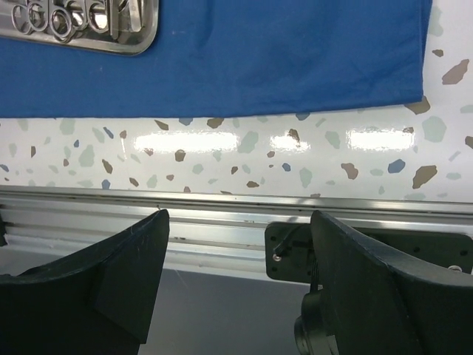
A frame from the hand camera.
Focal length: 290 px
> How far does the TCP still need to travel forward to reach the level of the tray @ [115, 26]?
22 cm along the approach axis.
> Left of the end effector or right of it, where's the blue cloth @ [224, 58]?
Pretty sure it's left.
> Work out how far left or right the tray @ [115, 26] is from the claw.
12 cm to the left, approximately.
> Tell me whether the jaws would still fall short of the blue cloth @ [224, 58] once pushed 32 cm along their axis.
no
